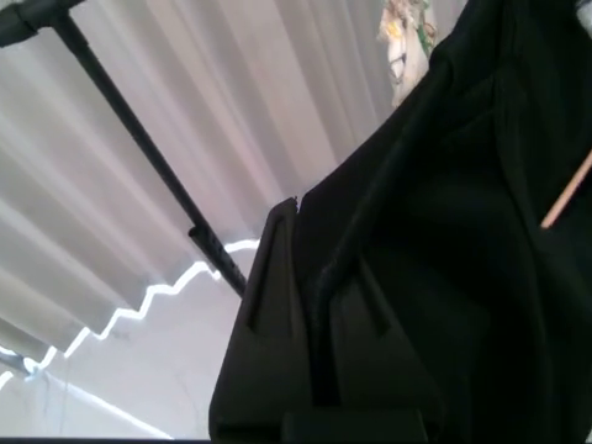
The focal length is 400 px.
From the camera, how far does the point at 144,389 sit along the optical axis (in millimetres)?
1332

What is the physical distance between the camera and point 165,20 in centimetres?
96.9

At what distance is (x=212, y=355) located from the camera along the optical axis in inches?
52.65

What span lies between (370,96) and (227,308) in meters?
0.889

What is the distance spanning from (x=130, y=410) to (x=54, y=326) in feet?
1.506

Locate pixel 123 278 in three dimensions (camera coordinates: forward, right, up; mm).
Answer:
(1441, -642, -211)

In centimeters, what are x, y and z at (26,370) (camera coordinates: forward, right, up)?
(150.9, -108.5, -60.0)

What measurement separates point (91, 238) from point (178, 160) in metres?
0.406

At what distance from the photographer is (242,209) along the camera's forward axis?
1.433 metres

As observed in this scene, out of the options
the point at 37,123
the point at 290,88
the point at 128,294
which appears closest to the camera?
the point at 37,123

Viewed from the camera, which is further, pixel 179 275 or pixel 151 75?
pixel 179 275

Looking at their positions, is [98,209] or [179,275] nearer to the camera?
[98,209]

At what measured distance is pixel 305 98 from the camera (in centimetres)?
125.2

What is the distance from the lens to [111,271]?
1.399 meters

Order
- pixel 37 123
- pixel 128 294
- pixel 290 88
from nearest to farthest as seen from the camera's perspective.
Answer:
pixel 37 123, pixel 290 88, pixel 128 294

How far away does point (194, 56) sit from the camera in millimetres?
1048

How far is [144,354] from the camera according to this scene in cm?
141.6

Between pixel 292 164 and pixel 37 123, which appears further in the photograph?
pixel 292 164

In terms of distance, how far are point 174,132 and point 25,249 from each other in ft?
2.055

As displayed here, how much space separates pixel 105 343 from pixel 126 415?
0.322 m

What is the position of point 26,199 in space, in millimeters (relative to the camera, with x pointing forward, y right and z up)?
(1122, -801, 68)

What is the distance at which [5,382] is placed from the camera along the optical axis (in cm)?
150.8

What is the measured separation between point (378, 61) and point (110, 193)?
938mm
